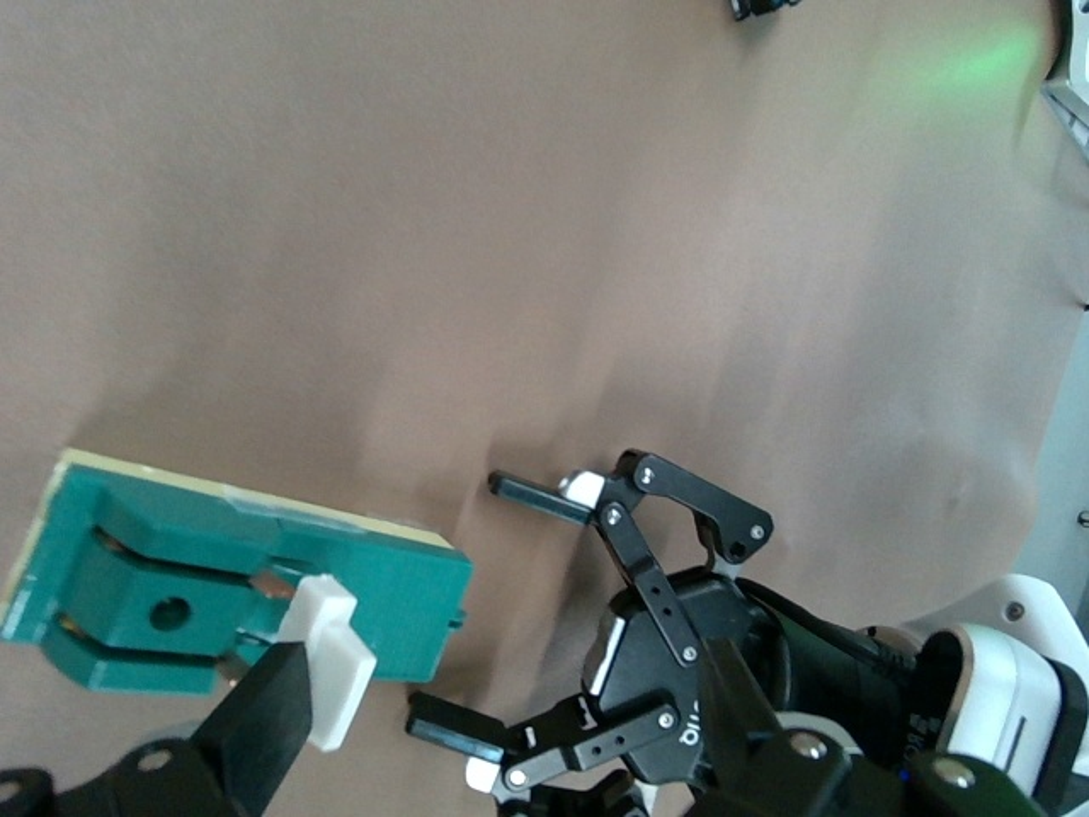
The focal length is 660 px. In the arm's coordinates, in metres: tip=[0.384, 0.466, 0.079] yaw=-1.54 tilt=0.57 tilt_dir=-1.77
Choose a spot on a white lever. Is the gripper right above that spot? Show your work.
White lever: at (332, 656)
Where the gripper would land: (420, 566)
Gap right in the picture ~ -0.040 m
Gap up in the picture ~ 0.008 m, ignoring height (the point only appears below the landing spot because of the viewpoint)
Picture right, in the arm's axes = (cos(yaw), sin(yaw)) = (cos(-1.54), sin(-1.54)) = (0.031, -1.000)
Picture up, in the arm's axes = (-sin(yaw), cos(yaw)) = (1.000, 0.031)
Move = gap right * picture right + gap up * picture up = -0.040 * (0.031, -1.000) + 0.008 * (1.000, 0.031) = (0.007, 0.040) m
Target = tip + move = (0.384, 0.466) + (0.007, 0.040) = (0.391, 0.506) m
Distance to move = sqrt(0.007**2 + 0.040**2) = 0.041 m
Lined up (within 0.02 m)? 0.041 >= 0.02, so no
